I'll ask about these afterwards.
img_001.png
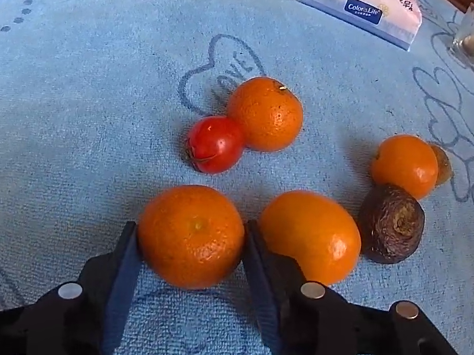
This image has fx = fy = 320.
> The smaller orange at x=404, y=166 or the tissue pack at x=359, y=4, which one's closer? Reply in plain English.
The smaller orange is nearer.
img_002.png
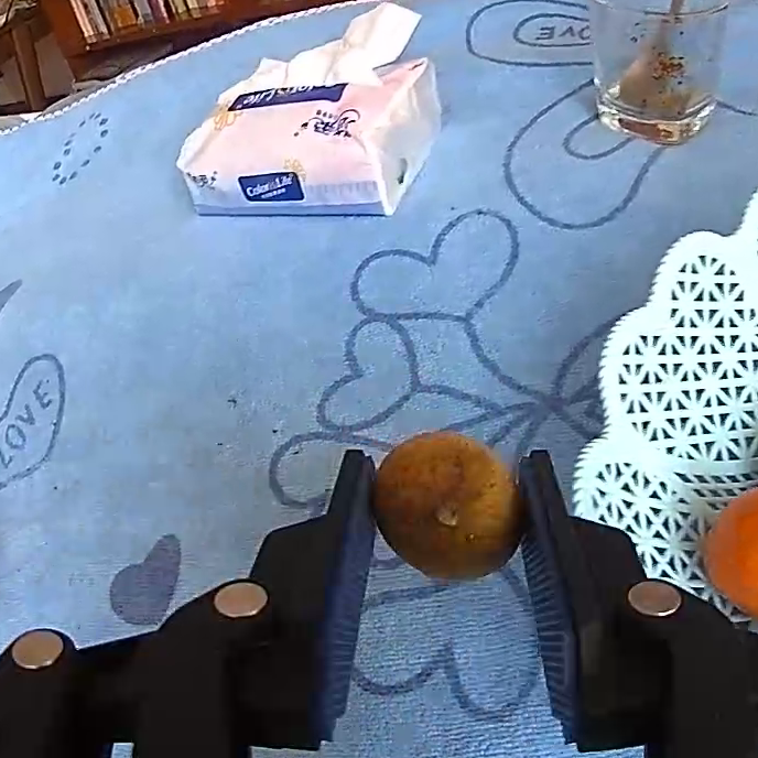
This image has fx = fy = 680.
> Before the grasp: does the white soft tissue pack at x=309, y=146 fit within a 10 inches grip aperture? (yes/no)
yes
